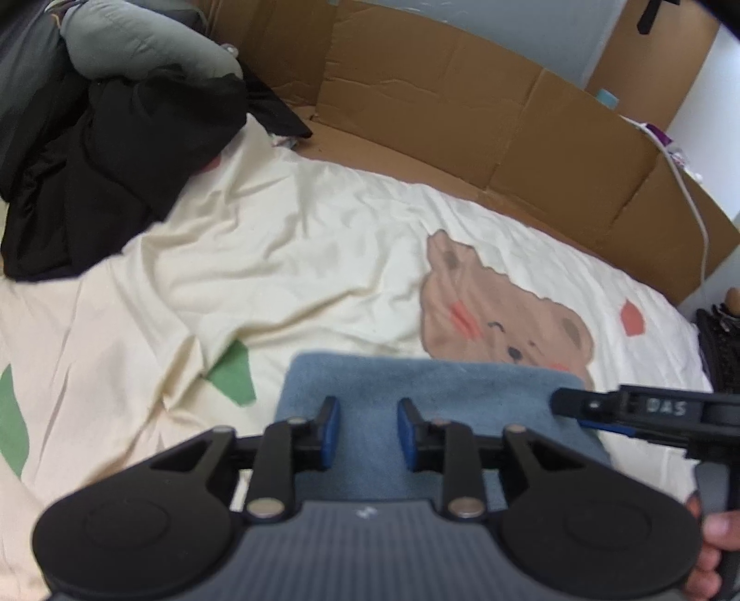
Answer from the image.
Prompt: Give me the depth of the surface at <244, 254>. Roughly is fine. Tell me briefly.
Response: The depth is 26 centimeters.

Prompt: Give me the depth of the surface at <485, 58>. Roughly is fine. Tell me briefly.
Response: The depth is 34 centimeters.

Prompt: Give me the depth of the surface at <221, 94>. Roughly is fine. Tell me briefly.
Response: The depth is 24 centimeters.

